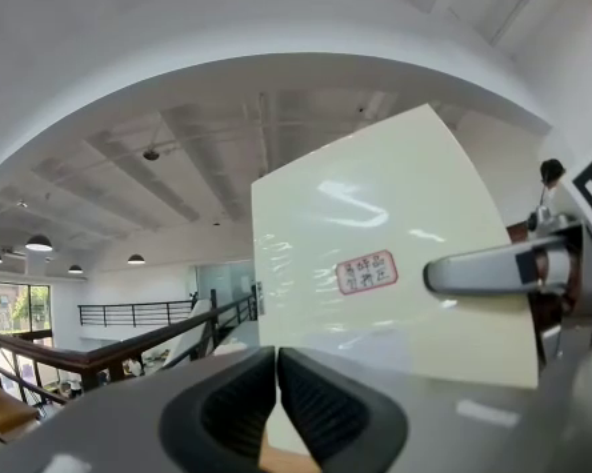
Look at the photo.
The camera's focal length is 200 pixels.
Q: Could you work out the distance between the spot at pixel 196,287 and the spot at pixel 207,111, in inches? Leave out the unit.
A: 240.7
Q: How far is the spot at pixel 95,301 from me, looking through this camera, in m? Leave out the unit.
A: 5.315
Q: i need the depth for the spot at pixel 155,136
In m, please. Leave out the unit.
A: 2.570
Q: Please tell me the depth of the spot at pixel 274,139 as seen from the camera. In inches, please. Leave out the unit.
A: 121.7
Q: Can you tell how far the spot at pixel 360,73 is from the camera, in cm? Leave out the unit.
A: 90.1
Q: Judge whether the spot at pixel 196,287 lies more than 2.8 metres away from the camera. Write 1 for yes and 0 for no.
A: 1
